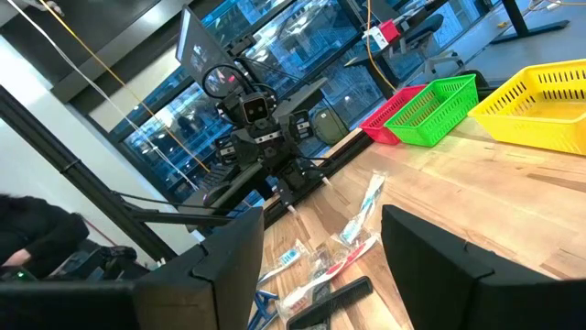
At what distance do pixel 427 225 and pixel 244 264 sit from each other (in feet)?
0.174

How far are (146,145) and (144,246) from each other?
9.764 ft

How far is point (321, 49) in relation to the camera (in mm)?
3477

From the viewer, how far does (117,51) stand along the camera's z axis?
9.779ft

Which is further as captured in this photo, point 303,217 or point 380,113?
point 380,113

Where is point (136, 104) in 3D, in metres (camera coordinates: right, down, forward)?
(-1.742, -0.646, 3.171)

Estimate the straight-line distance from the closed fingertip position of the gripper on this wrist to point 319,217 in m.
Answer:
0.500

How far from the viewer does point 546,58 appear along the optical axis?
6.889 feet

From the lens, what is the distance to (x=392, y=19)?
2188 mm

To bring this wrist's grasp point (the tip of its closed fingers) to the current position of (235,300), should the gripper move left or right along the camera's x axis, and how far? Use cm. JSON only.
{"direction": "left", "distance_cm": 2.6}

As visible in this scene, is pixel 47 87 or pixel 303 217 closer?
pixel 303 217

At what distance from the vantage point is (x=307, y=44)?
3.443 meters

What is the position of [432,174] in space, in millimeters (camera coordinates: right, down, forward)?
(214, 15, 468)

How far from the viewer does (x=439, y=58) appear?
316.6 cm

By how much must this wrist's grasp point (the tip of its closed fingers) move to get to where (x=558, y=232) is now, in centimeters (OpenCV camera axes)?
(23.1, 4.4, 16.2)

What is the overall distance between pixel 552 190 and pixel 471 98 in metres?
0.268

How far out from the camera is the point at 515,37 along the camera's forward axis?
272.2cm

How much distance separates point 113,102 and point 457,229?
11.885 ft

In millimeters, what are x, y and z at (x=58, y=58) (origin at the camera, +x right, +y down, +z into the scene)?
(-2366, -1049, 2877)

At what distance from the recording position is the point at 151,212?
686mm

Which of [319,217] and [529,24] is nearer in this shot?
[319,217]

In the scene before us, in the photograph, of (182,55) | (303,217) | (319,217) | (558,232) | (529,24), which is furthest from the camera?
(529,24)

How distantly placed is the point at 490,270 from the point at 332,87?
369.8 cm

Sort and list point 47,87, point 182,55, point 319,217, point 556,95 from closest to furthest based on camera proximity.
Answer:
point 556,95 < point 319,217 < point 182,55 < point 47,87

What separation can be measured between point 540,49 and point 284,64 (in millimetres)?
2377

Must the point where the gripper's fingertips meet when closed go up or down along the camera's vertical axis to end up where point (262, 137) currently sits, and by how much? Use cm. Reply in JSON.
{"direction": "up", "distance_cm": 6.8}

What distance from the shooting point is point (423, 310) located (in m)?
0.078
